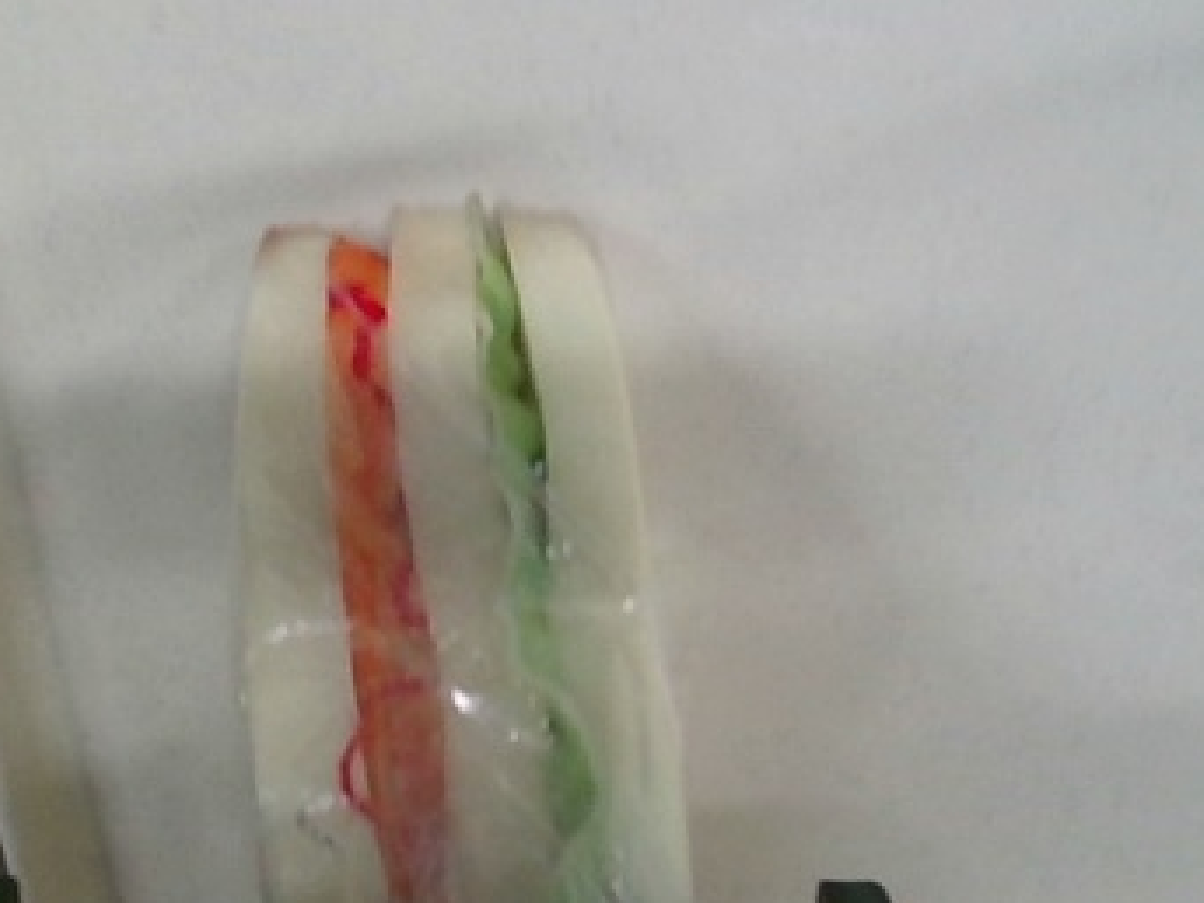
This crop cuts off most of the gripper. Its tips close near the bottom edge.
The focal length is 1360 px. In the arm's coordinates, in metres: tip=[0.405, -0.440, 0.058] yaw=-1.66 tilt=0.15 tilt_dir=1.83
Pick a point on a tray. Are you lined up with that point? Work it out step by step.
Tray: pixel (1153, 134)
Where the gripper would land: (430, 900)
Error right in the image ≈ 0.089 m
Error up in the image ≈ 0.090 m
Image right, in the arm's axes = (cos(yaw), sin(yaw)) = (cos(-1.66), sin(-1.66)) = (-0.089, -0.996)
Image up, in the arm's axes = (-sin(yaw), cos(yaw)) = (0.996, -0.089)
Move = error right × image right + error up × image up = 0.089 × (-0.089, -0.996) + 0.090 × (0.996, -0.089) = (0.082, -0.097) m
Goal = tip + move = (0.405, -0.440) + (0.082, -0.097) = (0.487, -0.537) m
Distance to move = √(0.082² + (-0.097)²) = 0.127 m
Lined up (within 0.02 m)? 0.127 ≥ 0.02, so no
